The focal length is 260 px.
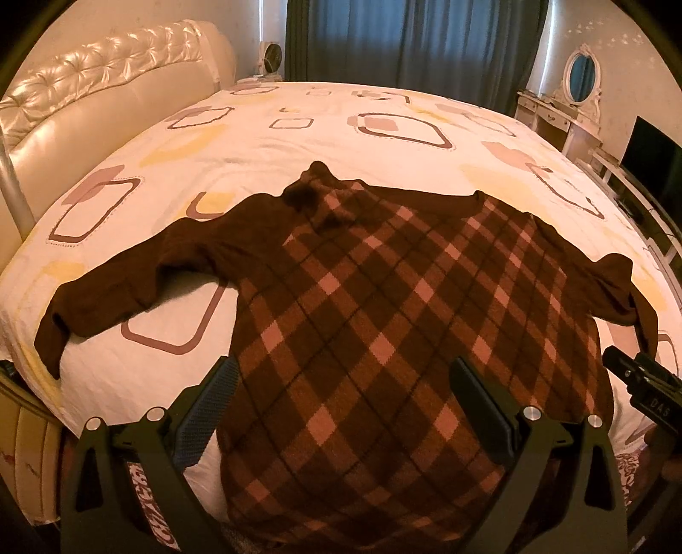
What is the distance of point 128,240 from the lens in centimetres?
28.5

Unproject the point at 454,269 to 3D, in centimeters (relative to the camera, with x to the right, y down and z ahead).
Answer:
(11.9, -1.6, 25.9)

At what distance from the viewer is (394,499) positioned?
12.9 centimetres

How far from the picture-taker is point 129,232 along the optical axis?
29.6 cm

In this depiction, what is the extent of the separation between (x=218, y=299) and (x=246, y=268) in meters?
0.04

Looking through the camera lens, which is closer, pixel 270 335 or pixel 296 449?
pixel 296 449

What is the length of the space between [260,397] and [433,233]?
9.94 inches

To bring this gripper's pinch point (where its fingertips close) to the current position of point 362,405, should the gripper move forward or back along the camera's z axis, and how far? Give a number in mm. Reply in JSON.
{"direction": "forward", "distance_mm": 37}

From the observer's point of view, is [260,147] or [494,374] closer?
[494,374]

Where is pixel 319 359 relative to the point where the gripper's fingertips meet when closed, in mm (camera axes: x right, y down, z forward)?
(-17, 21, 59)

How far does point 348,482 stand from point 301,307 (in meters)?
0.14

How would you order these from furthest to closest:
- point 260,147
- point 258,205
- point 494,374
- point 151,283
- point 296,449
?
point 260,147, point 258,205, point 151,283, point 494,374, point 296,449

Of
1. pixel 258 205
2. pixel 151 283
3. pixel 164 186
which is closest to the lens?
pixel 151 283

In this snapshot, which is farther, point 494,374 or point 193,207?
point 193,207

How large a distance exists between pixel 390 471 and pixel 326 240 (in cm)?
22.1

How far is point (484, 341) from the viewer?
0.675 ft

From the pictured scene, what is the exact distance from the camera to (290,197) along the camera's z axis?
0.32 m

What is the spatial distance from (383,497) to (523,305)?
231 millimetres

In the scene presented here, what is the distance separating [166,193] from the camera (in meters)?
0.36

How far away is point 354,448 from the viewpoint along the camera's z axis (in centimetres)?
15.0

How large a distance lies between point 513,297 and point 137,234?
49.7cm

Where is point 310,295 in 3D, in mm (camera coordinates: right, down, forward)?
(-28, 10, 228)

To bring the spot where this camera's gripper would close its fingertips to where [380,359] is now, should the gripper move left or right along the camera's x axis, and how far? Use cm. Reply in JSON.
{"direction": "right", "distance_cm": 2.9}

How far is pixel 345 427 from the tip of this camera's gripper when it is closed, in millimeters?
67

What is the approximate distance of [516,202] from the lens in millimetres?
395

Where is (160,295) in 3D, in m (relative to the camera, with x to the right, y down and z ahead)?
(-0.190, 0.012, 0.225)

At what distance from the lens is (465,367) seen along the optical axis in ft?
0.33
